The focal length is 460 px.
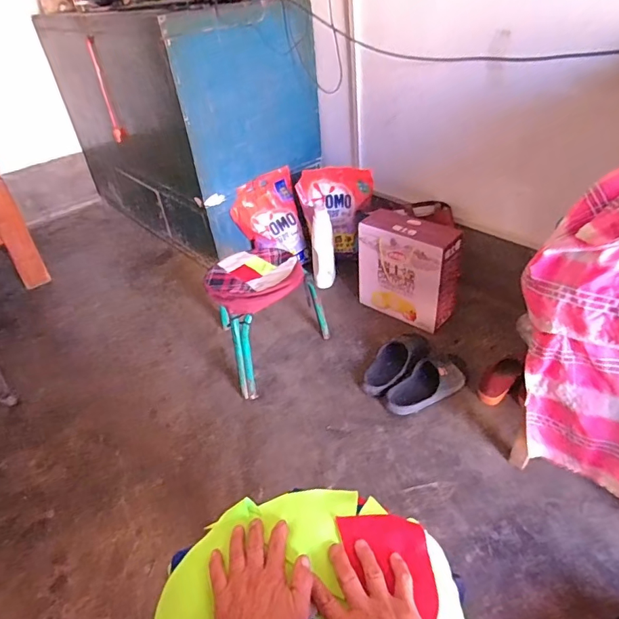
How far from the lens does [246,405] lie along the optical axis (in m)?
1.284

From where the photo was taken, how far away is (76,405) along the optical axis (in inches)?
50.64

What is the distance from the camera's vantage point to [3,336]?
155.1 centimetres

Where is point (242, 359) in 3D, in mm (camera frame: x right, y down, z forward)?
(-177, 134, 1209)

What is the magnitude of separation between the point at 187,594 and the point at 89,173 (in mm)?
2391

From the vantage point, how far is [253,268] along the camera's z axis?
4.249 ft

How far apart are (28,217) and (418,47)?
2.060 m

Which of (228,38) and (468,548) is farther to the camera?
(228,38)

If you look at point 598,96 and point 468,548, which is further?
point 598,96

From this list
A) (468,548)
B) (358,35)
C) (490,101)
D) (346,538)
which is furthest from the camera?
(358,35)

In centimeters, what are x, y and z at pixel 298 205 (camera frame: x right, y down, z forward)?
(-4.2, -38.9, 170.9)

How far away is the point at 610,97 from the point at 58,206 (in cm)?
239.4

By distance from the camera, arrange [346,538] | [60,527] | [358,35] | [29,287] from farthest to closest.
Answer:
[29,287], [358,35], [60,527], [346,538]

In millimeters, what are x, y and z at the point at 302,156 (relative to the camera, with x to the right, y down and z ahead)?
(-28, -594, 1767)

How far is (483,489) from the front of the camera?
1.017 m

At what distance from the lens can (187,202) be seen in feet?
5.690

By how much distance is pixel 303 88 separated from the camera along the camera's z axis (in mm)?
1613

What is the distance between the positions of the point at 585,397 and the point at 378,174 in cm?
109.9

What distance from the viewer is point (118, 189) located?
2.223m

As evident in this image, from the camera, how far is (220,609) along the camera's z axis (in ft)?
1.513

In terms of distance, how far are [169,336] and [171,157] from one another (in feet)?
2.155

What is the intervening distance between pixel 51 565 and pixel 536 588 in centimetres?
97.3
